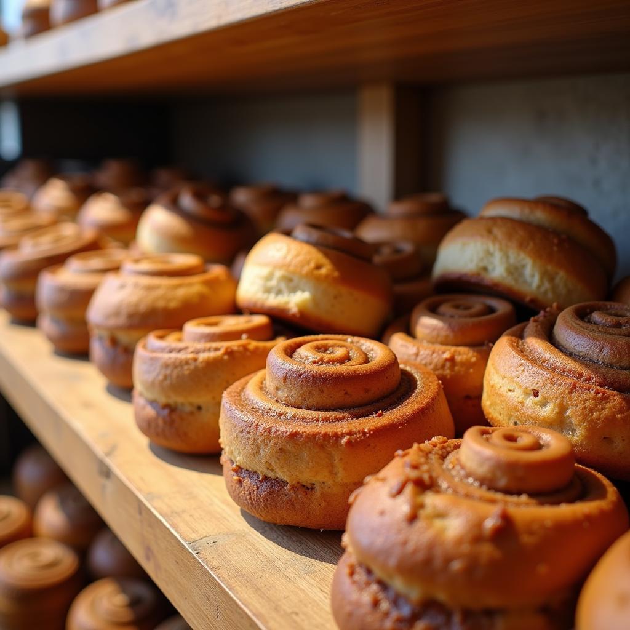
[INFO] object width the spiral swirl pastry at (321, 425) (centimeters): 9.6
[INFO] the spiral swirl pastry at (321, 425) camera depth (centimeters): 42.6
